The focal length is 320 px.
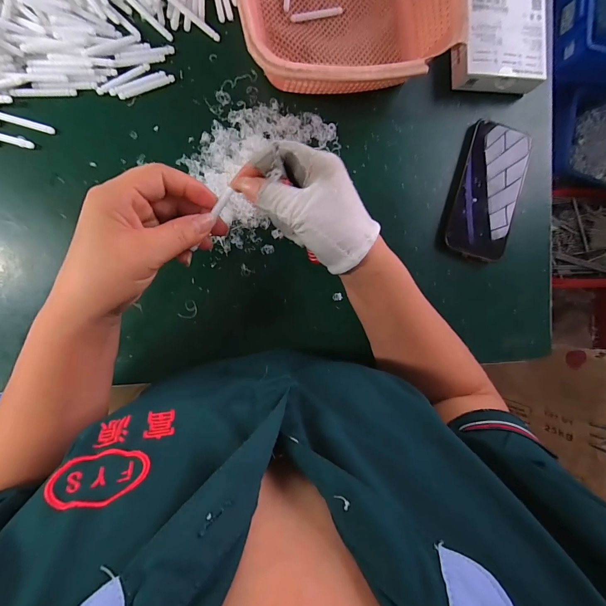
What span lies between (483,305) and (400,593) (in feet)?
1.150

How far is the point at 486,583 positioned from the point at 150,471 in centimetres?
16.4

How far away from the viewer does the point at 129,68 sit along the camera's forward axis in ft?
1.088

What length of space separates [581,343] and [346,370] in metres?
1.343

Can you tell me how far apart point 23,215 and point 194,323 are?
198 mm

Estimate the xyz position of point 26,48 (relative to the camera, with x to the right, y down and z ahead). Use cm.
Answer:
(-26.3, -24.2, 30.7)

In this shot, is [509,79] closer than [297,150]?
No

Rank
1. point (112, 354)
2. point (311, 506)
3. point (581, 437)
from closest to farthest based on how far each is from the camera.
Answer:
1. point (311, 506)
2. point (112, 354)
3. point (581, 437)

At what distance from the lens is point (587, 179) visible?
0.993 meters

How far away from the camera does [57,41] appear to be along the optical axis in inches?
12.18

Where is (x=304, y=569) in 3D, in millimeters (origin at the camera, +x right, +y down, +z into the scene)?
(0, 118, 143)

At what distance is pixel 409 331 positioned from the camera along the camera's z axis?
29.8cm

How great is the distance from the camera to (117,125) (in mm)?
334

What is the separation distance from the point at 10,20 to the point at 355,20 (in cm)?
34.3

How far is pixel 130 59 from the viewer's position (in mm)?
329

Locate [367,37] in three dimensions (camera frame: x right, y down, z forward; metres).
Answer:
(0.073, -0.299, 0.363)

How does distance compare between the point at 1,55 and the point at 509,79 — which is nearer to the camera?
the point at 1,55

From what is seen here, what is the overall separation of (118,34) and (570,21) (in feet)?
3.946

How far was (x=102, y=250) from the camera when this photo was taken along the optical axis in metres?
0.212

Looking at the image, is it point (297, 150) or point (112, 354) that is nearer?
point (297, 150)

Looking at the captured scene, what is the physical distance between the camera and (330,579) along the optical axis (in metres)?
0.139

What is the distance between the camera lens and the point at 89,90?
328 mm

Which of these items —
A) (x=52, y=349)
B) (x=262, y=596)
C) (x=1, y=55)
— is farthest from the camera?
(x=1, y=55)
